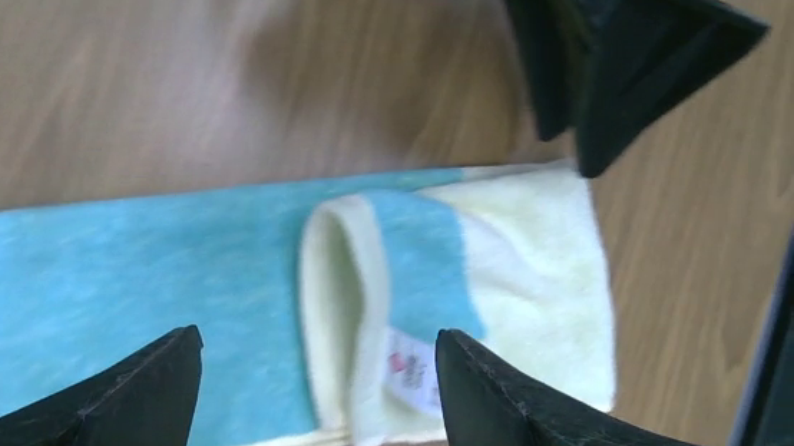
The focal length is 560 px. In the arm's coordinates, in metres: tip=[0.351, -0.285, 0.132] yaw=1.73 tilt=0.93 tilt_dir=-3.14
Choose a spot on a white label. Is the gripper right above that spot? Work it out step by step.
White label: at (410, 359)
Where the gripper would land: (279, 318)
Gap right in the image ≈ 0.060 m
Gap up in the image ≈ -0.020 m
Image right, in the arm's axes = (cos(yaw), sin(yaw)) = (cos(1.73), sin(1.73)) = (-0.159, 0.987)
Image up, in the arm's axes = (-sin(yaw), cos(yaw)) = (-0.987, -0.159)
Move = gap right × image right + gap up × image up = 0.060 × (-0.159, 0.987) + (-0.020) × (-0.987, -0.159) = (0.010, 0.062) m
Target = tip + move = (0.351, -0.285) + (0.010, 0.062) = (0.361, -0.223) m
Length of the move = √(0.010² + 0.062²) = 0.063 m
Lined up (within 0.02 m)? 0.063 ≥ 0.02, so no
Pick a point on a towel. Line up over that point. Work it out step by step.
Towel: at (9, 306)
Where the gripper would land: (279, 318)
Gap right in the image ≈ -0.112 m
Gap up in the image ≈ 0.007 m
Image right, in the arm's axes = (cos(yaw), sin(yaw)) = (cos(1.73), sin(1.73)) = (-0.159, 0.987)
Image up, in the arm's axes = (-sin(yaw), cos(yaw)) = (-0.987, -0.159)
Move = gap right × image right + gap up × image up = -0.112 × (-0.159, 0.987) + 0.007 × (-0.987, -0.159) = (0.011, -0.112) m
Target = tip + move = (0.351, -0.285) + (0.011, -0.112) = (0.362, -0.397) m
Length of the move = √(0.011² + (-0.112)²) = 0.113 m
Lined up to begin with (within 0.02 m)? 0.113 ≥ 0.02, so no
